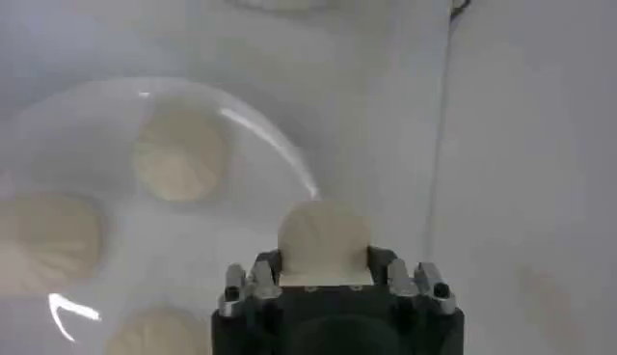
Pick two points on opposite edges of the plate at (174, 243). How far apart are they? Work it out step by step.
Real size ≈ 22.4 cm
Edge pixels: (120, 79), (200, 315)
Size in the image = sqrt((200 - 120)^2 + (315 - 79)^2) = 249 px
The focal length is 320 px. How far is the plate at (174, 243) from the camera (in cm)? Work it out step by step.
Distance from the camera = focal length * real size / size in the image = 320 * 22.4 / 249 = 28.8 cm
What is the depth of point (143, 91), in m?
0.277
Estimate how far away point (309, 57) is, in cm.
36.1
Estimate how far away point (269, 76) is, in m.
0.342
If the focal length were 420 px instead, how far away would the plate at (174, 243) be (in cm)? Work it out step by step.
Distance from the camera = focal length * real size / size in the image = 420 * 22.4 / 249 = 37.8 cm
